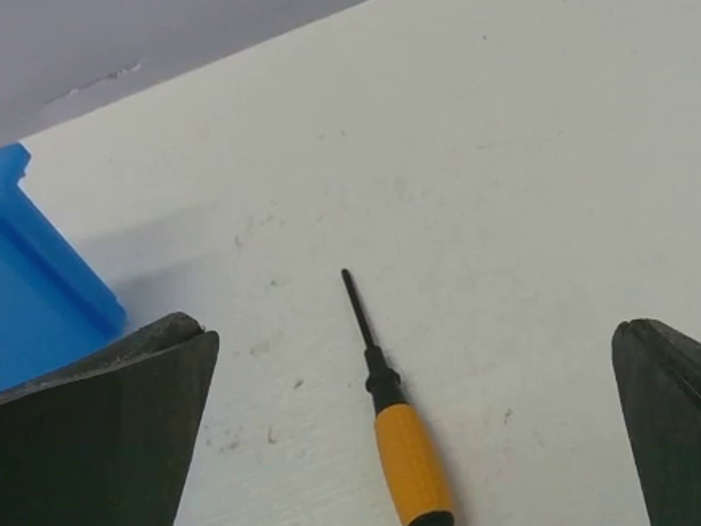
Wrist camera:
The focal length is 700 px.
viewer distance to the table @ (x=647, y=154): 0.358 m.
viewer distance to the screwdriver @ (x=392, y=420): 0.289 m.
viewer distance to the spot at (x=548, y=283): 0.327 m.
